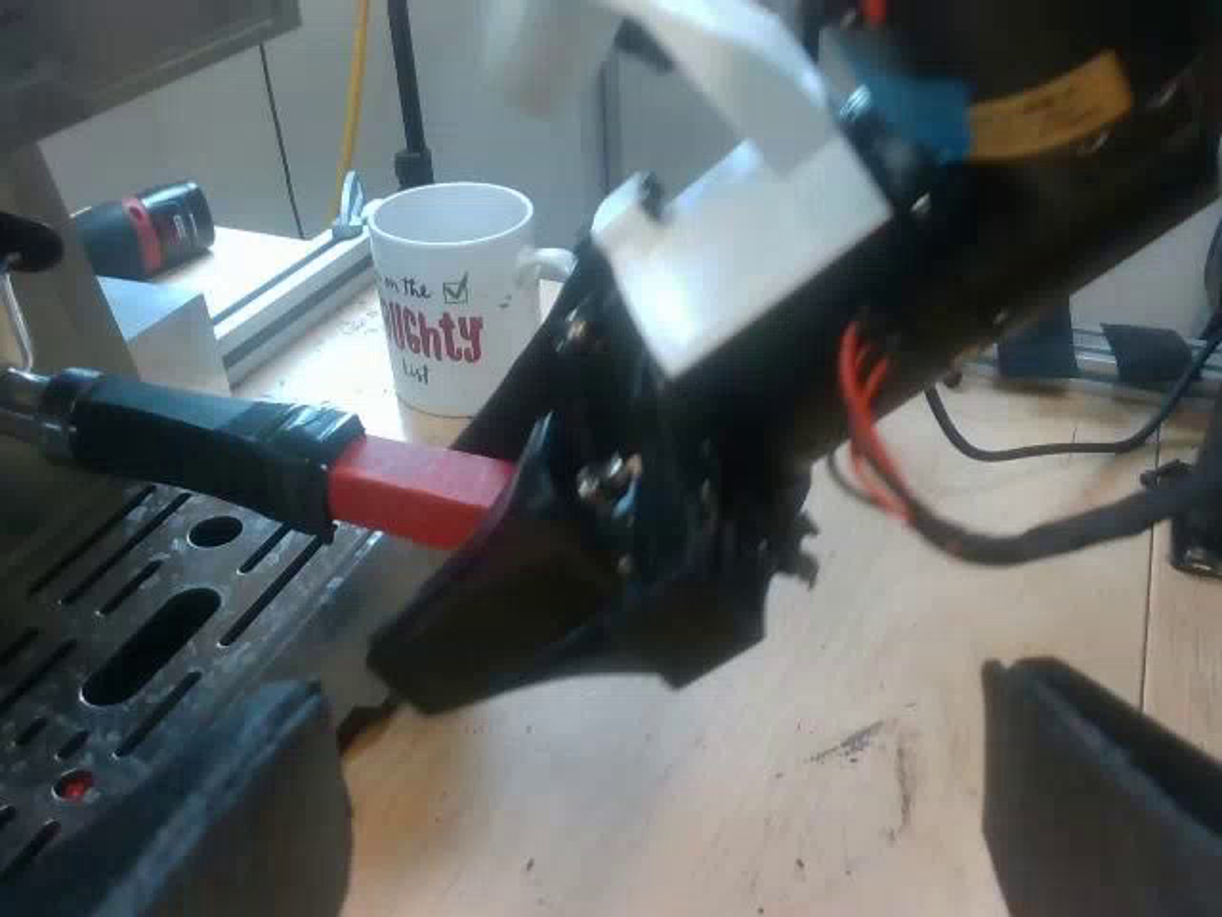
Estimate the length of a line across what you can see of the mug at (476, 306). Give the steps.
Physical size ≈ 8.0 cm
Endpoints: (382, 322), (540, 296)
Size in the image = √((540 - 382)² + (322 - 296)²) = 160 px
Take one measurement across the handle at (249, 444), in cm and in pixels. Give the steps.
Physical size ≈ 2.8 cm
Endpoints: (232, 503), (263, 399)
Size in the image = √((263 - 232)² + (503 - 399)²) = 109 px
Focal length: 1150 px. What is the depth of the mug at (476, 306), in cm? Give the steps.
Depth = focal length × physical size / size in the image = 1150 × 8.0 / 160 = 57.5 cm
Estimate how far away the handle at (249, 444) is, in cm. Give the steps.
Depth = focal length × physical size / size in the image = 1150 × 2.8 / 109 = 29.5 cm
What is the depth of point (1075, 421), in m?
0.58
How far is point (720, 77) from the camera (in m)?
0.20
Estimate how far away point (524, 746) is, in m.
0.41
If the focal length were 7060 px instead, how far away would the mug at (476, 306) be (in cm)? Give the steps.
Depth = focal length × physical size / size in the image = 7060 × 8.0 / 160 = 353.0 cm
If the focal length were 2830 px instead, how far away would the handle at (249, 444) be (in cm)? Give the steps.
Depth = focal length × physical size / size in the image = 2830 × 2.8 / 109 = 72.7 cm
